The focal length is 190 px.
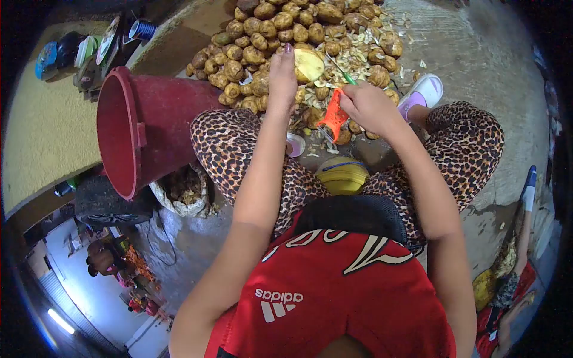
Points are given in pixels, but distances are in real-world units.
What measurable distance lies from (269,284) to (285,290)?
0.81 inches

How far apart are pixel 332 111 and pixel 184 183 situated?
2.976 ft

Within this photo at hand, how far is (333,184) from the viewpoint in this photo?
478mm

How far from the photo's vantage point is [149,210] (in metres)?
1.066

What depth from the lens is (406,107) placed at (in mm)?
495

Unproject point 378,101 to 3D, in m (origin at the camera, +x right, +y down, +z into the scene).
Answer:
(0.143, -0.116, 0.239)

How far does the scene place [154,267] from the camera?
1689mm

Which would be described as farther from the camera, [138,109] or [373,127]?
[138,109]

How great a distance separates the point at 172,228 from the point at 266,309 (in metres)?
1.435

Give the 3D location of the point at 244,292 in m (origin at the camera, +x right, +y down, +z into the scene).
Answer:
(-0.046, 0.131, 0.178)

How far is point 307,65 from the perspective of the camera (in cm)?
27.7

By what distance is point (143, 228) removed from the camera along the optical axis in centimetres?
145.5

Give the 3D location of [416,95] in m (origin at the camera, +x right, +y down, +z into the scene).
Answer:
(0.458, -0.287, 0.474)

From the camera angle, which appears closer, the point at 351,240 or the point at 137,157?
the point at 351,240

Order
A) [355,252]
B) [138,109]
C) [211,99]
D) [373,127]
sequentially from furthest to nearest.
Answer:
[211,99] → [138,109] → [373,127] → [355,252]

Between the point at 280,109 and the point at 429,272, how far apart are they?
366 millimetres

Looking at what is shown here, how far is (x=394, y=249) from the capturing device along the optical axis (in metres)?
0.199

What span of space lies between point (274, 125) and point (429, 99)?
1.901 feet

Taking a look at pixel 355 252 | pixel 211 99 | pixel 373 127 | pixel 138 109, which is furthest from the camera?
pixel 211 99

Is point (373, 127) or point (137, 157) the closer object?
point (373, 127)

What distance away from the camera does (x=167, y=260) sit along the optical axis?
1.477 m

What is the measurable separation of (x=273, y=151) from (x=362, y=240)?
19.2 centimetres

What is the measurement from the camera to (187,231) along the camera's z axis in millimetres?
1190
